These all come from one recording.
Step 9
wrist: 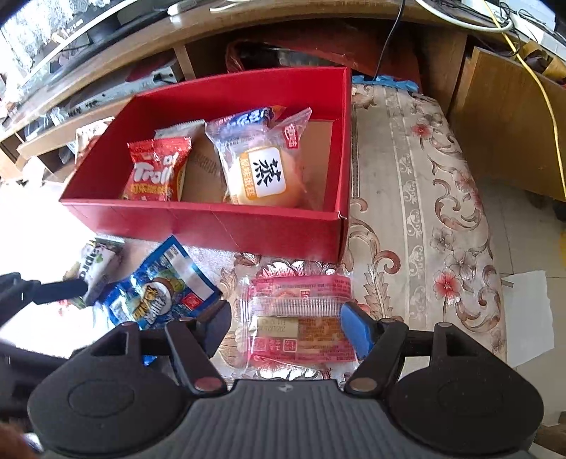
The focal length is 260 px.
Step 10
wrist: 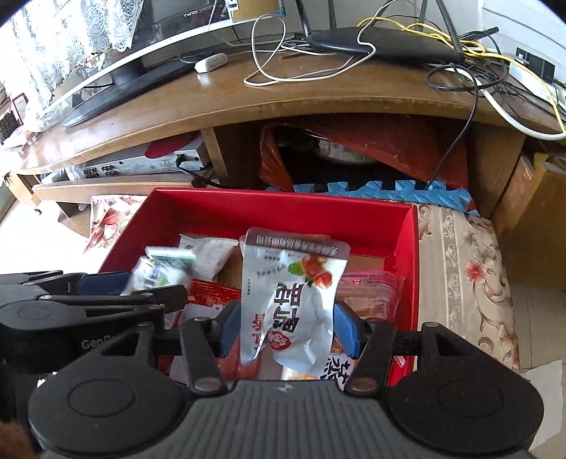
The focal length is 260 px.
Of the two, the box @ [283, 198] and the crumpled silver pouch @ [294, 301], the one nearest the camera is the crumpled silver pouch.
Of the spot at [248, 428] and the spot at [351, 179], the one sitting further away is the spot at [351, 179].
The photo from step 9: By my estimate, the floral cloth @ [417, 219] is 20.7 cm from the camera.
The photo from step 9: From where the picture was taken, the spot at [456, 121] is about 29.6 cm away.
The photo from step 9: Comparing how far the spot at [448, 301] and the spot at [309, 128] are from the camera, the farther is the spot at [309, 128].
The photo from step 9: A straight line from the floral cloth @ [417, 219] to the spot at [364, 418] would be 19.8 cm long.
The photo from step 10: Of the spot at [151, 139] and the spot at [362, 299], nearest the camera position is the spot at [362, 299].
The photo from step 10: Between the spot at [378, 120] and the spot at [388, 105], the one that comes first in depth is the spot at [388, 105].
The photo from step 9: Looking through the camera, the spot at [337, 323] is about 16.0 cm away.
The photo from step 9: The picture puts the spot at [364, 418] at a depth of 4.4 cm.
